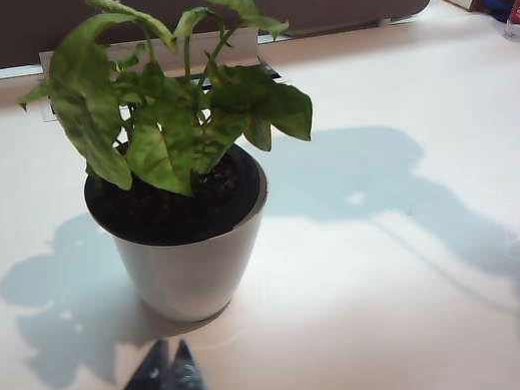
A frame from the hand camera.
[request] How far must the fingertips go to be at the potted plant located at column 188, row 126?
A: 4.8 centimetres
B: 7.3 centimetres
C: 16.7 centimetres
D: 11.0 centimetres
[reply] C
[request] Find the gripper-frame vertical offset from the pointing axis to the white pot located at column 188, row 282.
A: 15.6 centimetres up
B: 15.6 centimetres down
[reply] B
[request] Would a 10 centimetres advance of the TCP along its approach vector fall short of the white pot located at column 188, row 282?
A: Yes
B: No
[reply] A
